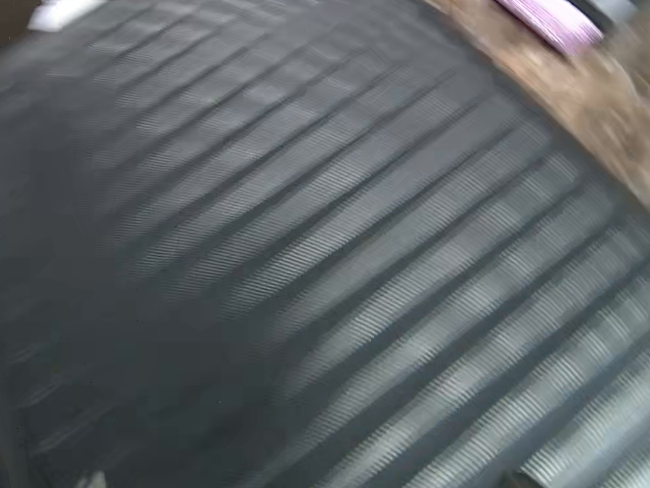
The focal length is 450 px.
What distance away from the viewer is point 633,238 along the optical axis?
0.646 feet

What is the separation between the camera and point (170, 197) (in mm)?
210

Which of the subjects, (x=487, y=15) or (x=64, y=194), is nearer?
(x=64, y=194)

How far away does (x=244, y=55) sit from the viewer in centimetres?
24.3

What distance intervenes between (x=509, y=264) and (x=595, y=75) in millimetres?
413

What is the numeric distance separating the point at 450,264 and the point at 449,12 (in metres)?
0.442

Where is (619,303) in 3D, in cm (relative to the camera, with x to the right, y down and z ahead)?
(11.7, 2.2, 18.7)

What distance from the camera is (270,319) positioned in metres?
0.188

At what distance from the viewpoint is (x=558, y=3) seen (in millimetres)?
499

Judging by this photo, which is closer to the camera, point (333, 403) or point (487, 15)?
point (333, 403)

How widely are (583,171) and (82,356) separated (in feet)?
0.769

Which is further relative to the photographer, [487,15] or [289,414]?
[487,15]

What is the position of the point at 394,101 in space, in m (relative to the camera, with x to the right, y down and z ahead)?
(0.034, -0.068, 0.229)

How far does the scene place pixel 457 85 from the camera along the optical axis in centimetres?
23.2

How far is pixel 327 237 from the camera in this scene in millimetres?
201

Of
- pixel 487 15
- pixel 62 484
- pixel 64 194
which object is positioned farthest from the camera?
pixel 487 15

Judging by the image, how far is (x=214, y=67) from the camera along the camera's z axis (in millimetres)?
240

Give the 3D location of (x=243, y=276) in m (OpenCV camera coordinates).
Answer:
(-0.036, 0.013, 0.196)

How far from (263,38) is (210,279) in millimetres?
133

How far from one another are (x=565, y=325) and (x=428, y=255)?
59 mm

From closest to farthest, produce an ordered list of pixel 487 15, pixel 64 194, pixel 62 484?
pixel 62 484 < pixel 64 194 < pixel 487 15

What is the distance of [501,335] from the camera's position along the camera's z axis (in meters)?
0.184

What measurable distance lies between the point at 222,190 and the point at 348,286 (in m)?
0.074
